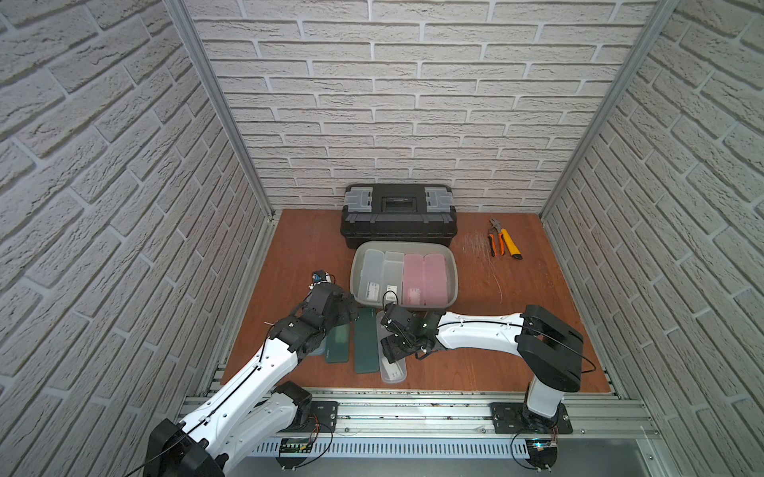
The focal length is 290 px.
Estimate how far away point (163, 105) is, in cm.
68.4
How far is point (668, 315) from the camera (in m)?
0.701
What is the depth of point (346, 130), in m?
0.982
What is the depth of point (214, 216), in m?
0.886
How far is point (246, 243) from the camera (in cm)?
110.3
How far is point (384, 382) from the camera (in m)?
0.809
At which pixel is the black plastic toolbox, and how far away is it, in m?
(376, 212), 0.987 m
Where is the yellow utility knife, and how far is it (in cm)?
(515, 253), 109.1 cm
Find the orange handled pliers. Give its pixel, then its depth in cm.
(496, 227), 118.4 cm
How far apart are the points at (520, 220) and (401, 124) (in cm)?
64.9
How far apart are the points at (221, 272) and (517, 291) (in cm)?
99.6
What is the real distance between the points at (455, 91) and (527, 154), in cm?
37.0
